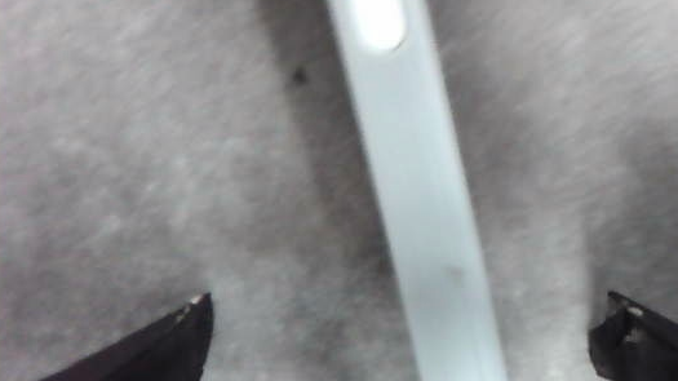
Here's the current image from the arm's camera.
The horizontal offset in the image from the tool tip to the grey handle at (417, 235) is 0.2 cm right.
Aiming the end effector at the grey handle at (417, 235) requires, in the camera image, a move up.
